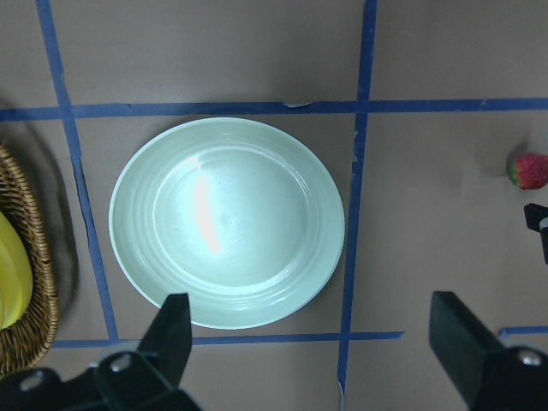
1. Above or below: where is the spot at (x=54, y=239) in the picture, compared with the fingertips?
above
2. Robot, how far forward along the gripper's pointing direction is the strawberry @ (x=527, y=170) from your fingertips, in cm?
18.6
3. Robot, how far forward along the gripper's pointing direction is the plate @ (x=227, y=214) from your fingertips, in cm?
19.3
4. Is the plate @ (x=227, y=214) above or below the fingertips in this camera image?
above
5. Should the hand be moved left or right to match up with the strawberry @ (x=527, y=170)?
right
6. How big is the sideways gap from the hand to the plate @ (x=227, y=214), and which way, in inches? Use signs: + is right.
-2.5
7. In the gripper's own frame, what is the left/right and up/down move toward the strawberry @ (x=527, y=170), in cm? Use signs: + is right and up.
18.9, 3.0
